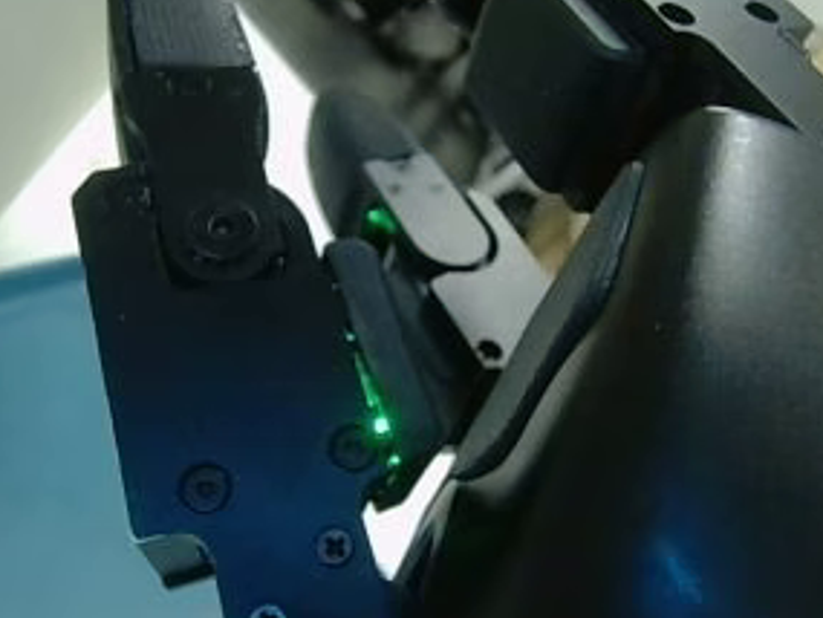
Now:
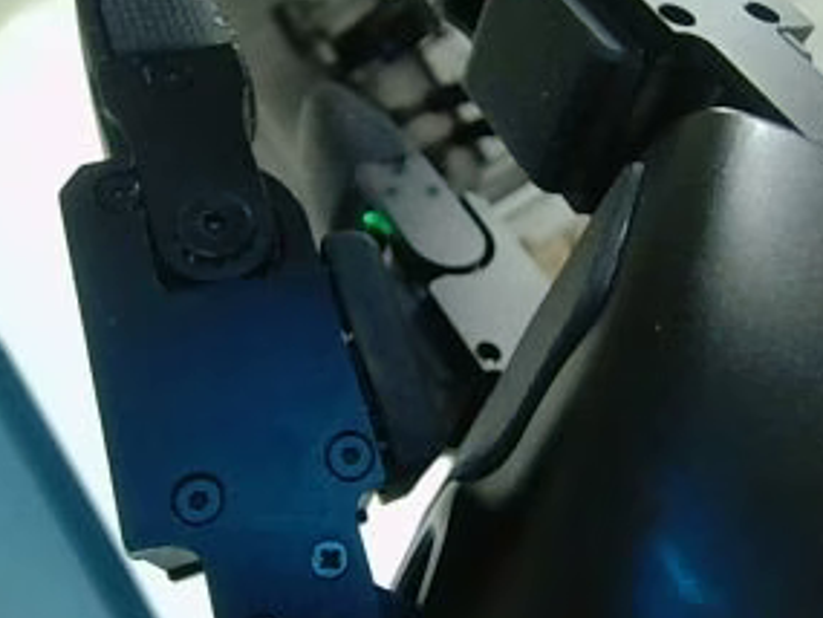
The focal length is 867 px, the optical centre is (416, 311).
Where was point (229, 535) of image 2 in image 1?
on the gripper
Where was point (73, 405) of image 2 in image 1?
hidden
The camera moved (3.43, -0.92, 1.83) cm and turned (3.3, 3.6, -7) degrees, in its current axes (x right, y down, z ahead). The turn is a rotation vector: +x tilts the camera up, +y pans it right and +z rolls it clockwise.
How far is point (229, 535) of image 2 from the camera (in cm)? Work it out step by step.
Match in image 1: it moves with the camera, so can't triangulate
Depth by eye ≈ 7.2 cm
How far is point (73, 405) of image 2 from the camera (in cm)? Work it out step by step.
Match in image 1: hidden, so can't triangulate
Depth by eye ≈ 32.6 cm
